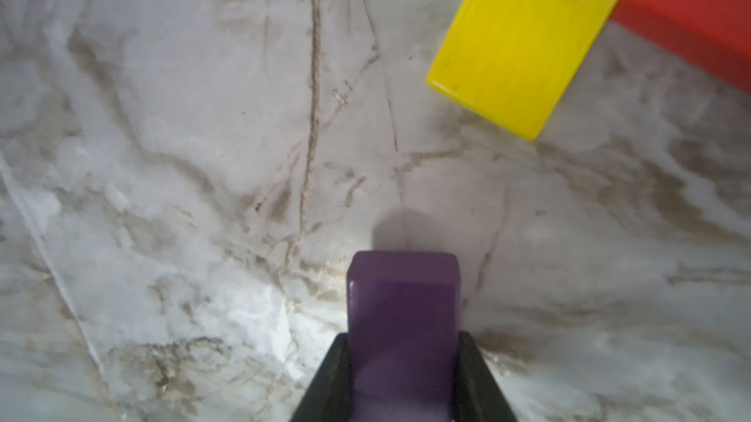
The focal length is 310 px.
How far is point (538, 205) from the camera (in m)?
0.09
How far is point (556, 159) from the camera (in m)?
0.08
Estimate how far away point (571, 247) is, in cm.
8.7
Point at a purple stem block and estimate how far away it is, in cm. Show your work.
Position in the image: (401, 286)
Edges: (349, 351), (456, 351)
Size in the image = 456 − 349 = 107 px
True size ≈ 2.9 cm
Depth = focal length × true size ÷ size in the image = 310 × 2.9 ÷ 107 = 8.4 cm
